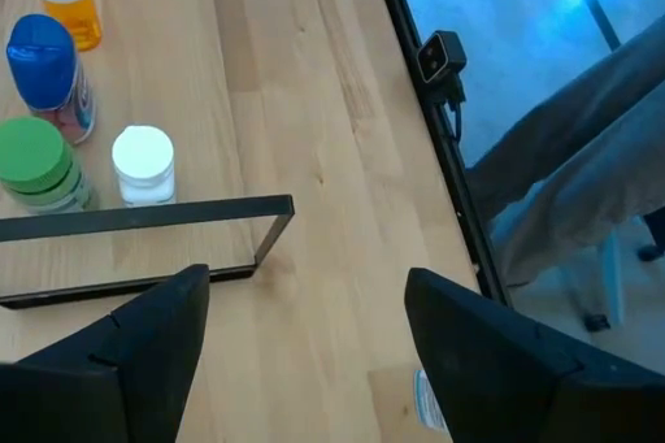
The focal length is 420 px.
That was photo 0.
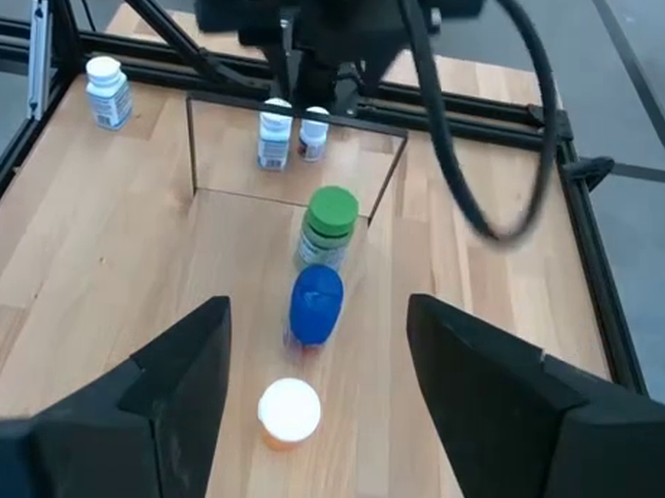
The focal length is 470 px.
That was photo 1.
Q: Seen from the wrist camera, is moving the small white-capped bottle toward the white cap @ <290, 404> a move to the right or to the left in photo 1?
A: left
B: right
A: B
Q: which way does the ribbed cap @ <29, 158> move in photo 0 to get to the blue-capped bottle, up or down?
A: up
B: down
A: A
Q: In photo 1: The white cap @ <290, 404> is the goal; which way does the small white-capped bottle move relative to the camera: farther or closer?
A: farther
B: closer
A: B
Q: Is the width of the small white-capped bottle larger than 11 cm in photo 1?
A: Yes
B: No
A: B
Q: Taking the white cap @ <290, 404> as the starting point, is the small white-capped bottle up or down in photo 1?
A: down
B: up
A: B
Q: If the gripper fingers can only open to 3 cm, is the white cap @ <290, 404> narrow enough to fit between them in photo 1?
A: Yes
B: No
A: B
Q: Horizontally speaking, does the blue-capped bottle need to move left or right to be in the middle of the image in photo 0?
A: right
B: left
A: A
